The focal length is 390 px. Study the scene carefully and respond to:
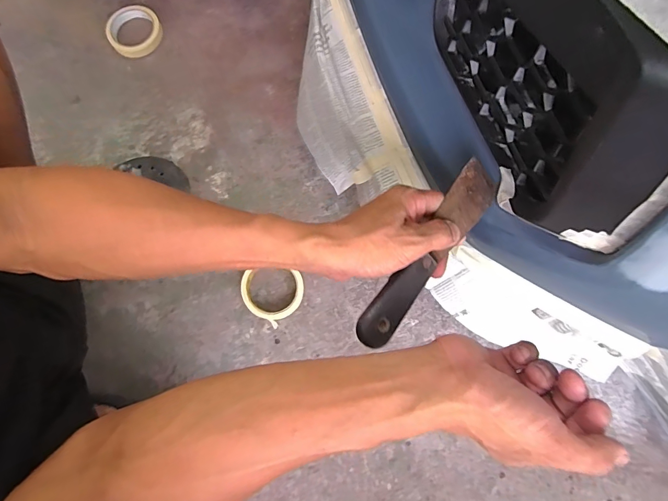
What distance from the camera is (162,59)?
27.27 inches

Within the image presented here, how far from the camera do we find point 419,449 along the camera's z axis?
23.47 inches

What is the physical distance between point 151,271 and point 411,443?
46.8 centimetres

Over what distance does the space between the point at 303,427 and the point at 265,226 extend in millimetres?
147

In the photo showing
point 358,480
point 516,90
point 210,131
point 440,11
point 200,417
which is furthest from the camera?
point 210,131

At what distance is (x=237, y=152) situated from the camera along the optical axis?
66.3 centimetres

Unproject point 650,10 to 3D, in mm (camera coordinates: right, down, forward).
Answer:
(143, -109, 174)

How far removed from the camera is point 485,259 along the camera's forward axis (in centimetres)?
45.0

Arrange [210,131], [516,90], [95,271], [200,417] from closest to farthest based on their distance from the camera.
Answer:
1. [200,417]
2. [95,271]
3. [516,90]
4. [210,131]

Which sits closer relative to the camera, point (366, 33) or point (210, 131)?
point (366, 33)

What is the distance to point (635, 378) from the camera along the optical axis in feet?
2.016

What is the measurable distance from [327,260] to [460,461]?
1.469 feet

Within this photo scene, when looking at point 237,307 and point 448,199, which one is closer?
point 448,199

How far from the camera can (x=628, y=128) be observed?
211mm

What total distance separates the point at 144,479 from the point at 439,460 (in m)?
0.464

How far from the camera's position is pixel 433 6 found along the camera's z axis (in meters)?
0.406

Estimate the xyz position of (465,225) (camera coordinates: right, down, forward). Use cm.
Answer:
(12.5, -2.5, 37.7)

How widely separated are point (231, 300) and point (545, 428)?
466mm

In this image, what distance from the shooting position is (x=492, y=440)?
0.273 m

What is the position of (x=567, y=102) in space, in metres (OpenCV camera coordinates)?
(0.188, -0.120, 0.314)

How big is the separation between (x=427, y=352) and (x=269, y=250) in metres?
0.143

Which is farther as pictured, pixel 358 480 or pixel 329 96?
pixel 358 480

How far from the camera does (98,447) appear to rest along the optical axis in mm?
262
